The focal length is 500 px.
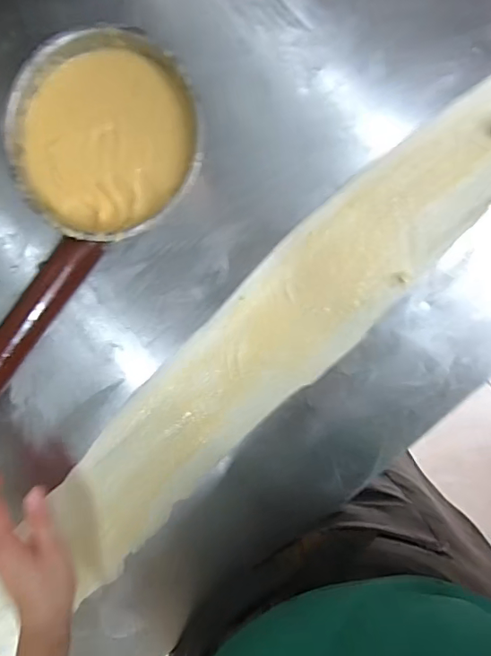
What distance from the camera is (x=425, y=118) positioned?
488 millimetres

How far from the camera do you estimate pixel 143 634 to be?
49.7cm

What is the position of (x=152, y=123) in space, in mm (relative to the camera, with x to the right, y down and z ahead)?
(-80, -170, 435)

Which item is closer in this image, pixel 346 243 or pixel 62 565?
pixel 62 565

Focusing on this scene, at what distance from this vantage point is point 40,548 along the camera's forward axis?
0.41 metres

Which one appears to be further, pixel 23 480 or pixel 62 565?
pixel 23 480

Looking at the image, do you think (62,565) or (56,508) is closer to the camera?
(62,565)

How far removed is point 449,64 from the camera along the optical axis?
48.9 centimetres

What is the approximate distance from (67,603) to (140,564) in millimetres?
104

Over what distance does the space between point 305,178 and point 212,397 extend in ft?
0.74

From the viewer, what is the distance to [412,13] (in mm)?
489

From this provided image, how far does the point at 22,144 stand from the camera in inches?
17.11

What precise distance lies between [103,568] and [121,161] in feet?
1.31

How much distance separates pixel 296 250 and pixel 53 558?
0.36 meters

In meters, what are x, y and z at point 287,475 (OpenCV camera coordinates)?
(0.041, 0.149, 0.501)

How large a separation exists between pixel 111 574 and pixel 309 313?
1.101 feet

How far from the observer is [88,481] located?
49.2 cm

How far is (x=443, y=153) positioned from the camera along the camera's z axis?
0.49 m

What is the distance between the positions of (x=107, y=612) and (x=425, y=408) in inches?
15.07

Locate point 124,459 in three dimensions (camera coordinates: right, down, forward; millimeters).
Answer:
(-124, 136, 497)

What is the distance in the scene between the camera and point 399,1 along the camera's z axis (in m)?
0.49
